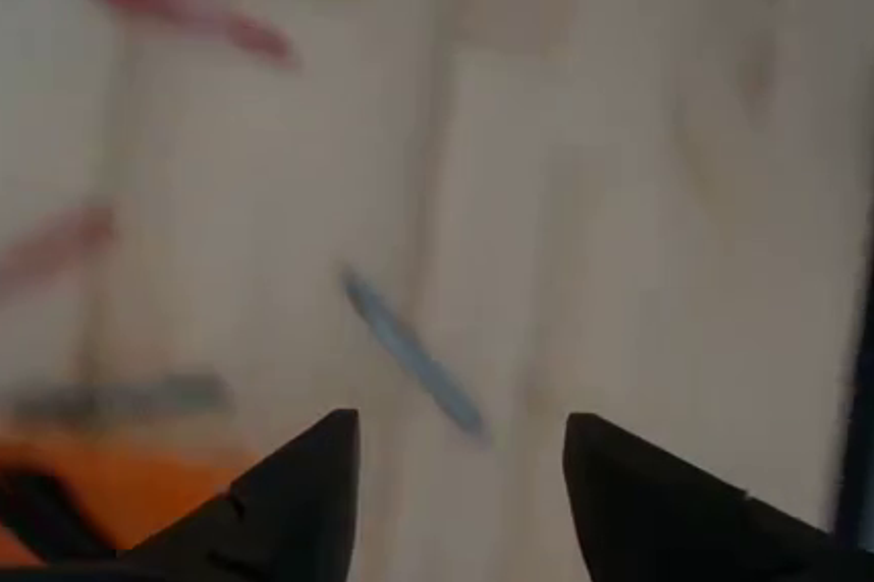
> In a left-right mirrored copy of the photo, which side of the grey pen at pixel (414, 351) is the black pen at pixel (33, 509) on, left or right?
right
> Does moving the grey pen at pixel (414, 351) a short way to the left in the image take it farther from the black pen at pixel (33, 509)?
no
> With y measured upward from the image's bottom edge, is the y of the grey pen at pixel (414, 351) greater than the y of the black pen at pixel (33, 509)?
yes
